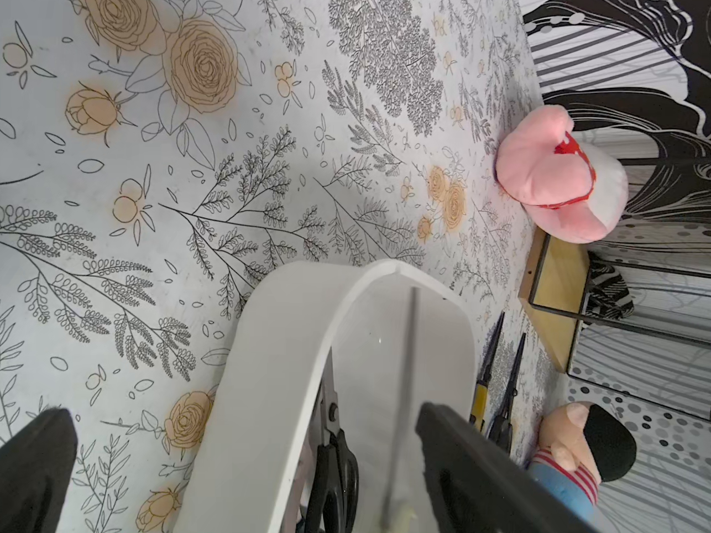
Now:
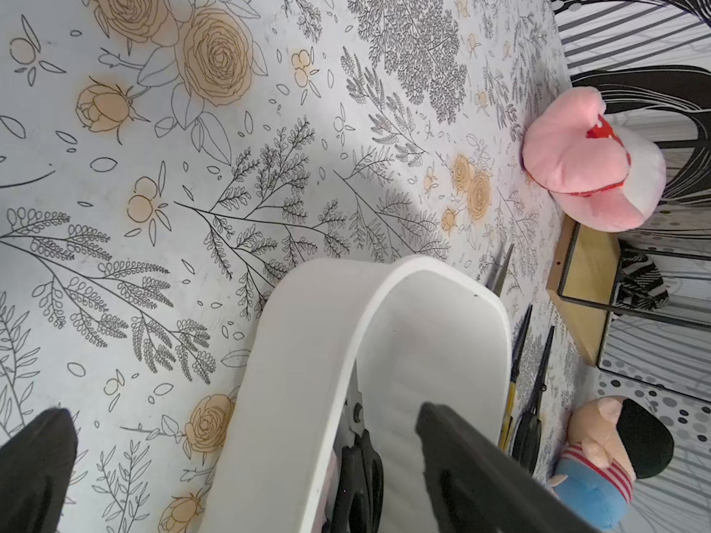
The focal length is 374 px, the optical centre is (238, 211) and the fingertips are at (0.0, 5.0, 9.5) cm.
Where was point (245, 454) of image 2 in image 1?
[222, 450]
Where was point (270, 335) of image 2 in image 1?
[249, 335]
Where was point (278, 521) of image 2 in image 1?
[251, 511]
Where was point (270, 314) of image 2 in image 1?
[248, 315]
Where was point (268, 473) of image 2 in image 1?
[243, 466]
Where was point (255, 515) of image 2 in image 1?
[230, 507]
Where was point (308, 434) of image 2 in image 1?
[282, 432]
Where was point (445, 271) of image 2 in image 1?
[414, 275]
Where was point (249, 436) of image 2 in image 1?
[227, 433]
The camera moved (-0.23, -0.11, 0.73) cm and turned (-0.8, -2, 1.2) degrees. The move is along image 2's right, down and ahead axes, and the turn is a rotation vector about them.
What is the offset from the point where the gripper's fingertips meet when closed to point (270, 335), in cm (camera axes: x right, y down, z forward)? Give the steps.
Match in image 1: (249, 335)
Lens distortion: small
With the camera's turn undone = (249, 335) rotated by (0.8, 2, -1.2) degrees = (265, 329)
Shift in y = 329 − 335 = -6 px, too small to triangulate
Depth by eye ≈ 17.2 cm
Right of the camera ≈ 1.5 cm
Down from the camera ≈ 5.4 cm
Offset = (right, down, depth) − fingertips = (1.5, 5.4, 17.2) − (0.0, 5.0, 9.5) = (1.5, 0.4, 7.7) cm
If I closed now, would that point be between the fingertips? no
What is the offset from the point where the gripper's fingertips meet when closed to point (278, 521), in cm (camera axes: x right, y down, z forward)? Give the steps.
Match in image 1: (251, 511)
Lens distortion: small
With the camera's turn undone = (251, 511) rotated by (0.8, 2, -1.2) degrees = (270, 503)
Shift in y = 503 − 521 = -18 px
Pixels from centre = 503 − 211 = 292 px
Depth = (focal length × move down − pixels from centre × move ahead) ÷ shift = (374 × (-0.11) − 292 × 0.73) ÷ (-18) = (-41.14 − 213.16) ÷ (-18) = -254.3 ÷ (-18) = 14.1 cm
Right of the camera ≈ 1.5 cm
Down from the camera ≈ 11.0 cm
Offset = (right, down, depth) − fingertips = (1.5, 11.0, 14.1) − (0.0, 5.0, 9.5) = (1.5, 6.0, 4.6) cm
If I closed now, would that point be between the fingertips? no
